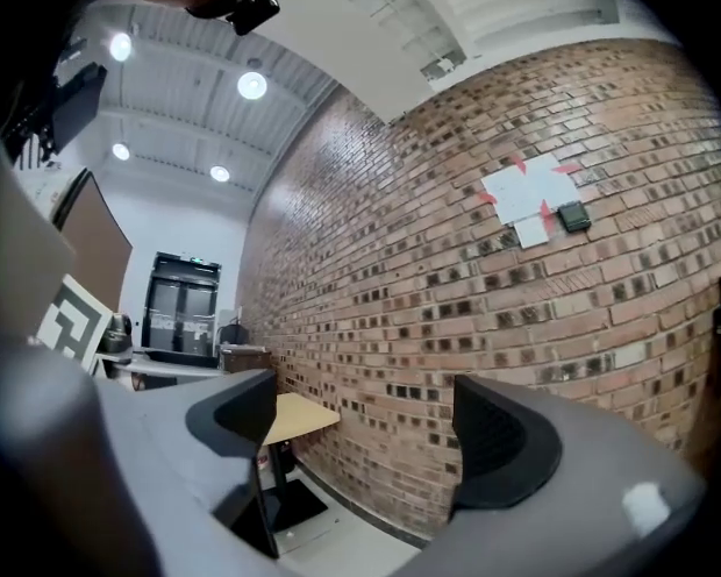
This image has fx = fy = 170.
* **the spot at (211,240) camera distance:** 3.88 meters
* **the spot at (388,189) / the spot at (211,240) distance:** 5.22 meters
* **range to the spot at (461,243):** 0.56 meters
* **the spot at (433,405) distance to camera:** 0.54 meters
